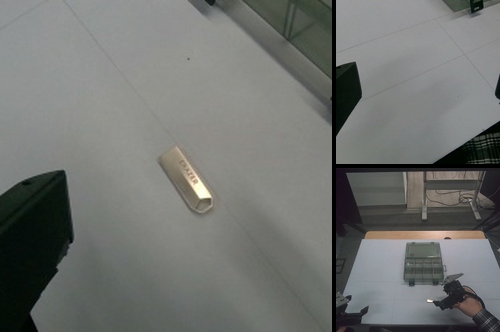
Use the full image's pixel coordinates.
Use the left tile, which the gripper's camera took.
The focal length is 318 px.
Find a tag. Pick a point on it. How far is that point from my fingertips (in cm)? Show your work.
Where the fingertips would meet: pixel (220, 184), depth ≈ 11.2 cm
Tag: pixel (188, 181), depth ≈ 16.5 cm
Ahead = object depth − fingertip depth = 16.5 − 11.2 = 5.3 cm
Right of the fingertips ≈ -1.3 cm
Down from the fingertips ≈ 0.2 cm
Total distance = √(ahead² + right² + down²) = √(5.3² + (-1.3)² + 0.2²) = 5.5 cm
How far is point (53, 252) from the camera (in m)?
0.076
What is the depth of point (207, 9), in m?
0.201
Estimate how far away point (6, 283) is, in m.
0.061
